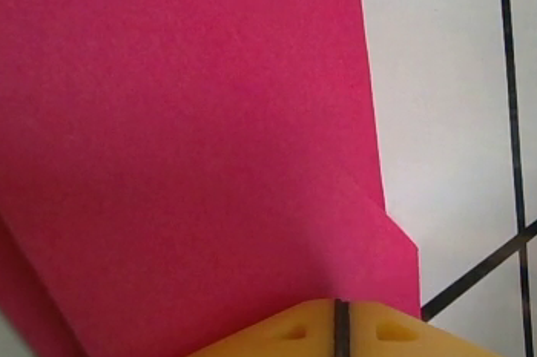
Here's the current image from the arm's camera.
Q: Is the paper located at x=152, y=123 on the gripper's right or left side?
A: left
